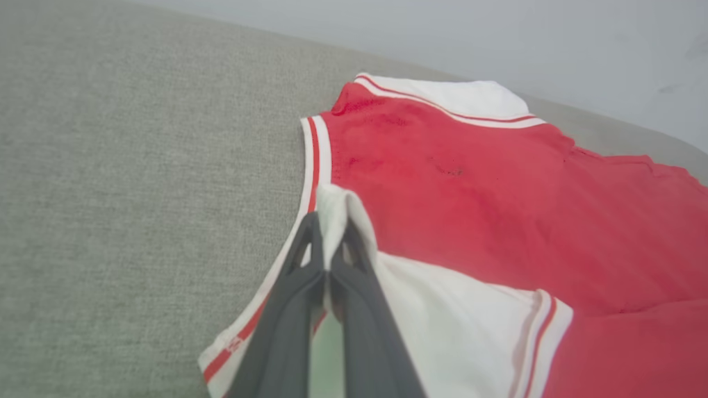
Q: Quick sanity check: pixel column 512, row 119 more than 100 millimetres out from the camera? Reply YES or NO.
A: YES
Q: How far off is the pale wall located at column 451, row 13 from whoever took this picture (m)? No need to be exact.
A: 0.49 metres
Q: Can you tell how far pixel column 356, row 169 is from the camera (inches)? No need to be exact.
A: 8 inches
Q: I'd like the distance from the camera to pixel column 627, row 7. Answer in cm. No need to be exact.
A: 52 centimetres
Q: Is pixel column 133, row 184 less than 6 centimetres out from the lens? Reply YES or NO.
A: NO
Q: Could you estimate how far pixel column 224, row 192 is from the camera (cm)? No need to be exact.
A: 17 centimetres
